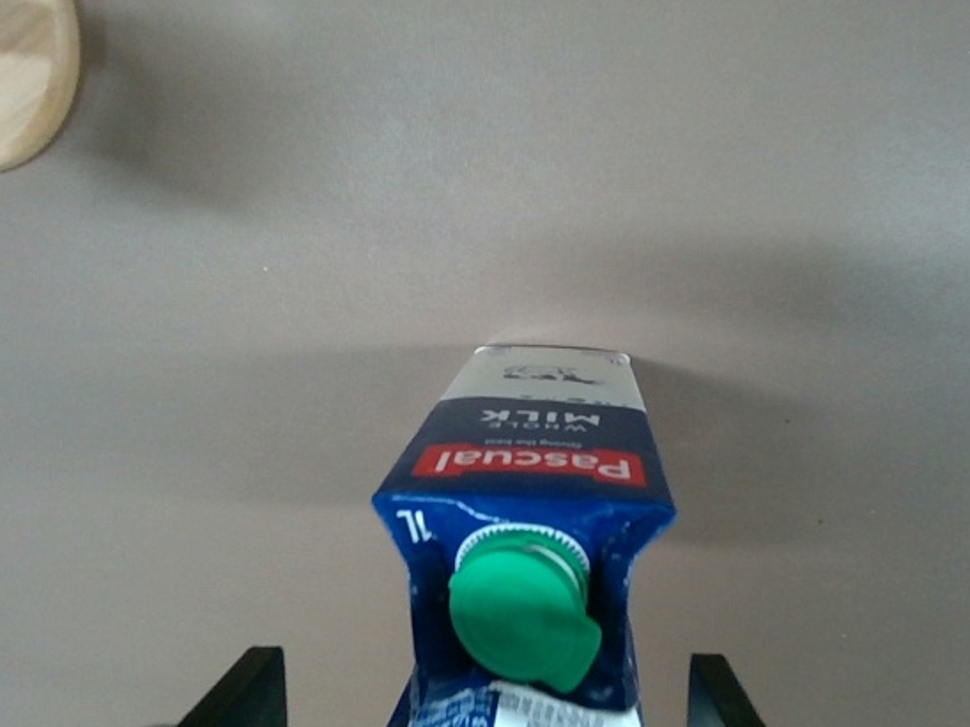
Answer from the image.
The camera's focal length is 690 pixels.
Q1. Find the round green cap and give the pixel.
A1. column 523, row 607

